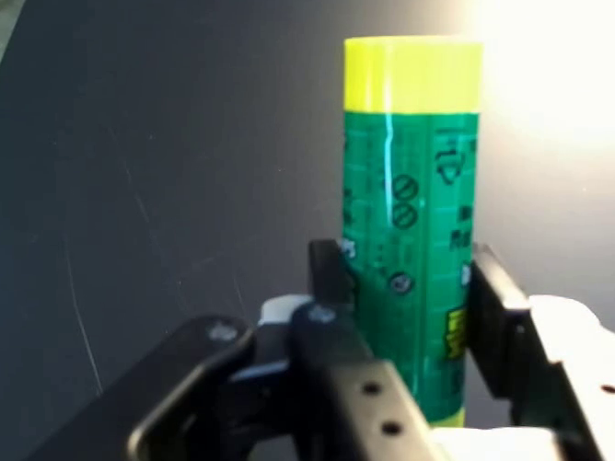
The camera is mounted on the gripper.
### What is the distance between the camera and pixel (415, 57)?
0.139 m

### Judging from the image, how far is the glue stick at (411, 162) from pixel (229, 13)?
0.525 m

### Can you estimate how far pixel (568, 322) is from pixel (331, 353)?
0.047 m

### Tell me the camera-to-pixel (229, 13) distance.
0.623 m

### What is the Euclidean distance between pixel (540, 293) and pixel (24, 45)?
0.507 m

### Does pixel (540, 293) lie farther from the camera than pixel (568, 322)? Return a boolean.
True

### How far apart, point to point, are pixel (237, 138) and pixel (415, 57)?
0.395 m

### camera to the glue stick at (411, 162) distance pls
0.142 m

